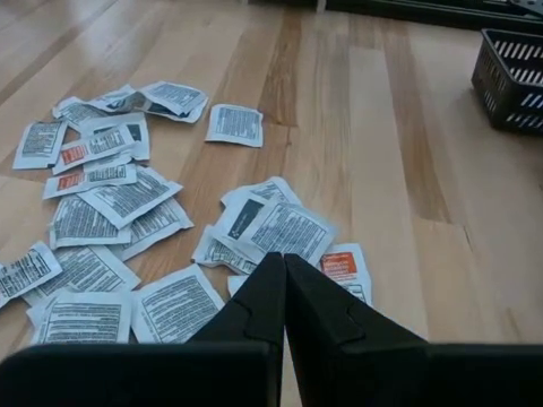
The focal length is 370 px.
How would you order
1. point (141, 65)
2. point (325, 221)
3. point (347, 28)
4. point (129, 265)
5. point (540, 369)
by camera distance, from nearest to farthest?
1. point (540, 369)
2. point (129, 265)
3. point (325, 221)
4. point (141, 65)
5. point (347, 28)

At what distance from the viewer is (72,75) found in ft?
1.14

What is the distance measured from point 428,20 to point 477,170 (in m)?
0.32

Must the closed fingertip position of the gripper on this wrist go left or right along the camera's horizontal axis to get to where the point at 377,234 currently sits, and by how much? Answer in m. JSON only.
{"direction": "right", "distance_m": 0.070}

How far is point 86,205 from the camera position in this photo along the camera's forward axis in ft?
0.76

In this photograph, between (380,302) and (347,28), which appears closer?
(380,302)

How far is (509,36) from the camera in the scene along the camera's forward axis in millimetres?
393

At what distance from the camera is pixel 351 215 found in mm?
269

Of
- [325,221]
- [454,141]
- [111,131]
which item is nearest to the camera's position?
[325,221]

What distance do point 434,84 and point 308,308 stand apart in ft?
1.35

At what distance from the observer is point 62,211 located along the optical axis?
0.23 meters

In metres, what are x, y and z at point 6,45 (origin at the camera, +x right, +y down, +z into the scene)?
(-0.284, -0.169, 0.371)

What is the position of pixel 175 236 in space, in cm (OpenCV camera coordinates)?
(-6.3, 2.2, 23.6)

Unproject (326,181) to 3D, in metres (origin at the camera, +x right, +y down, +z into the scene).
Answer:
(0.042, -0.017, 0.289)

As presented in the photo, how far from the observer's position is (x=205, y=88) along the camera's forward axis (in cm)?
35.8

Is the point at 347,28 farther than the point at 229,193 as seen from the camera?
Yes

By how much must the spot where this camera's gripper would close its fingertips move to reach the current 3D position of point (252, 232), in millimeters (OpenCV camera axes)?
(-16, -1, 123)

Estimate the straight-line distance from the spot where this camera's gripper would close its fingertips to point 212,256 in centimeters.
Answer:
12.2

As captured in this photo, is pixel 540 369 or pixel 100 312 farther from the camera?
pixel 100 312

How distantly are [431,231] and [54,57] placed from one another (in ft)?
1.29

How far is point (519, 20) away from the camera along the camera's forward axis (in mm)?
522

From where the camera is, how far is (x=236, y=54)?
0.41 meters

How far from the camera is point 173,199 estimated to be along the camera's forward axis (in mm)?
255

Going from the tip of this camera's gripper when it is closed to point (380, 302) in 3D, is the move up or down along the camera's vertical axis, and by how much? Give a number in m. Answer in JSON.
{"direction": "down", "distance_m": 0.040}

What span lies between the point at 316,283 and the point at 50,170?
25.3 centimetres

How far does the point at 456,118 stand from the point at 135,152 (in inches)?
12.10

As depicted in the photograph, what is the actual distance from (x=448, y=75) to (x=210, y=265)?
37.0 centimetres
